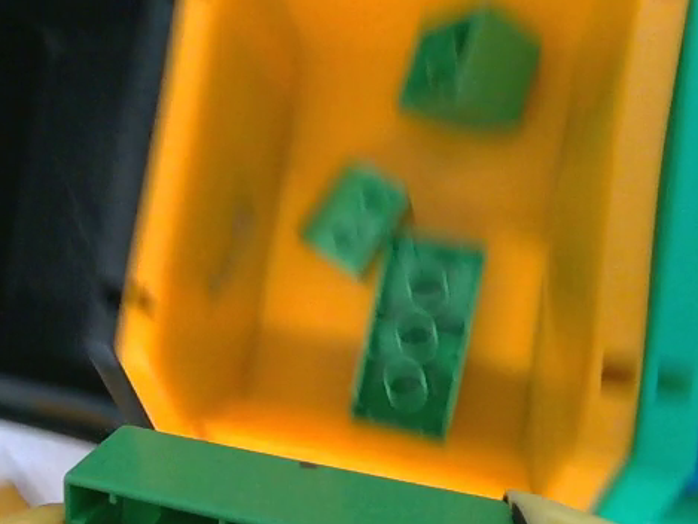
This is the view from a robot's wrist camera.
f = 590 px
### Would shoving the orange-yellow bin at pixel x=207, y=176 leftward bring it closer to the middle of the picture?
no

### A robot must reject the incorrect claim about distance to the camera. Which does it reject: the long green lego at pixel x=295, y=505 is nearer or the flat green lego at pixel x=417, y=337 is nearer?
the flat green lego is nearer

### Facing the camera, which way do I nudge the flat green lego at pixel x=417, y=337 so it gets nearer the long green lego at pixel x=295, y=505, my right or left?
right

